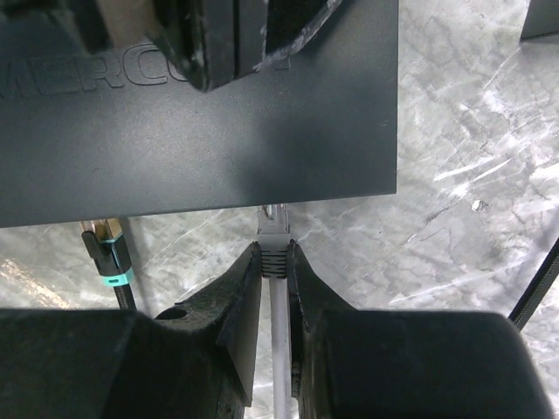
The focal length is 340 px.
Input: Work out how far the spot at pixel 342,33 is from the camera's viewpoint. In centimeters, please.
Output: approx. 10.5 cm
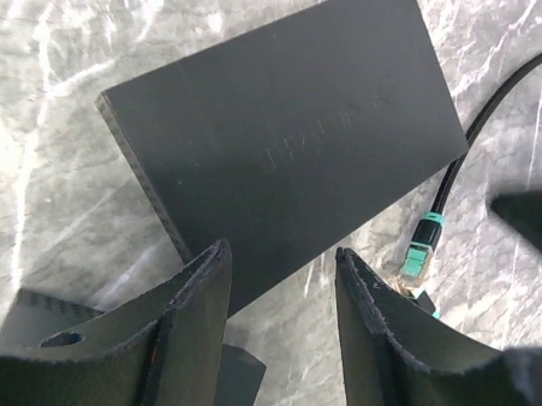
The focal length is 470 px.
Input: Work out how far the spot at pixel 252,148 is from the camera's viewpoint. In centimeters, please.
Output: approx. 19.5 cm
